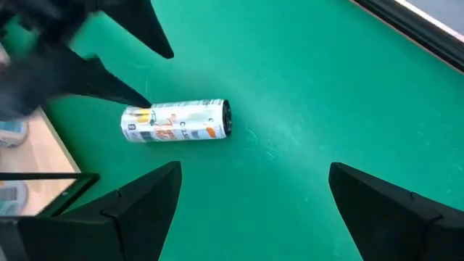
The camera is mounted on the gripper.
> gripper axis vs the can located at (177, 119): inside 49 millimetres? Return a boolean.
False
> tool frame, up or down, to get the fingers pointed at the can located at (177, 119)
Down
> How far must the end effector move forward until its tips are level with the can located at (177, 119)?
Around 20 centimetres
